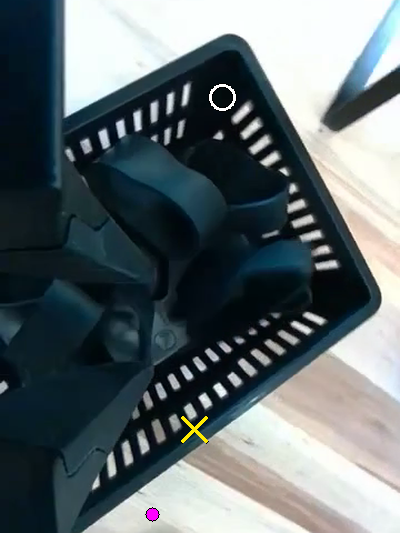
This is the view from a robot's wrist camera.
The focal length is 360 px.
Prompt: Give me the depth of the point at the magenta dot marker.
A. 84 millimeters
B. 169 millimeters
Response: B

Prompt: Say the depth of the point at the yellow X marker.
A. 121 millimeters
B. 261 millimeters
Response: A

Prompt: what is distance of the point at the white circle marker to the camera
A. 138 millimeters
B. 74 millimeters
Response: A

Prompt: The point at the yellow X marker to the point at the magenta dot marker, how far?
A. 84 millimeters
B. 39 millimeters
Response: A

